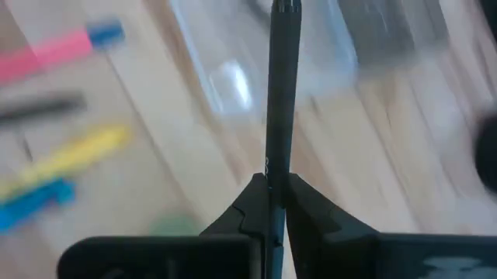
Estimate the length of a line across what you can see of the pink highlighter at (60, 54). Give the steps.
Physical size ≈ 1.9 cm
Edge pixels: (55, 39), (63, 63)
Size in pixels = √((63 − 55)² + (63 − 39)²) = 25 px
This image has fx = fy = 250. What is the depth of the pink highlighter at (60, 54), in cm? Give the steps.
Depth = focal length × physical size / size in pixels = 250 × 1.9 / 25 = 19.0 cm
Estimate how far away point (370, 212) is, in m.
0.256
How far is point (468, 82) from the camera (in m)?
0.317
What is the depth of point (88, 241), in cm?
3.6
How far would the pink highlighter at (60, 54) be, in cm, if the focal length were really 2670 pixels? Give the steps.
Depth = focal length × physical size / size in pixels = 2670 × 1.9 / 25 = 202.9 cm
